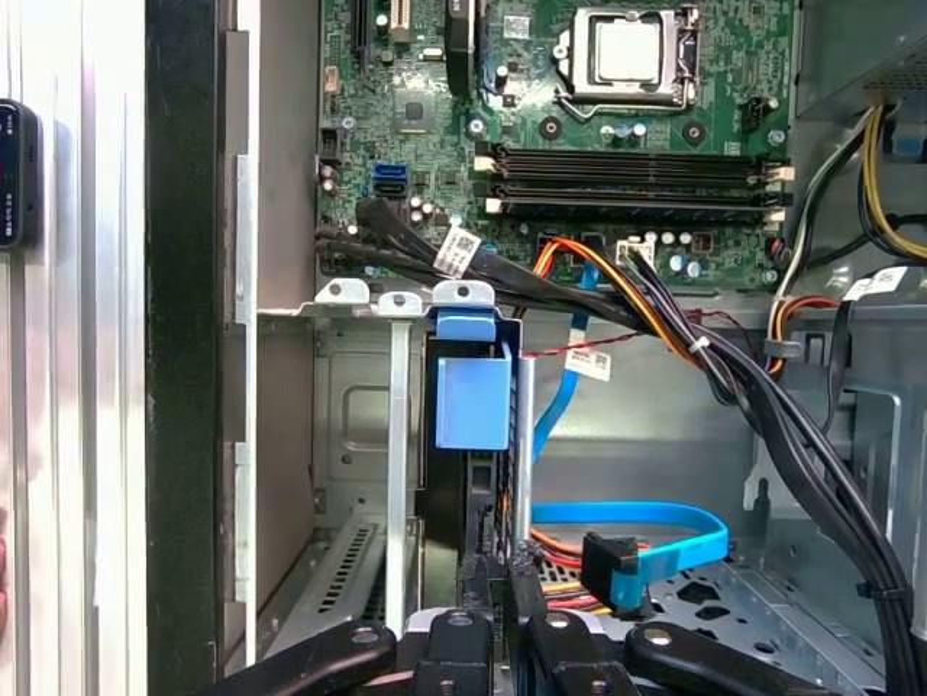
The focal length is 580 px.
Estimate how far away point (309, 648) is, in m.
0.101
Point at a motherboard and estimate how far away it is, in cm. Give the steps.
Position in the image: (519, 122)
Endpoints: (319, 144), (787, 144)
Size in the image = 787 − 319 = 468 px
Real size ≈ 24.2 cm
Distance from the camera = focal length × real size ÷ size in the image = 580 × 24.2 ÷ 468 = 30.0 cm
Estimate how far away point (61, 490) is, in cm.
32.7
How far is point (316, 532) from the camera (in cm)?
30.5
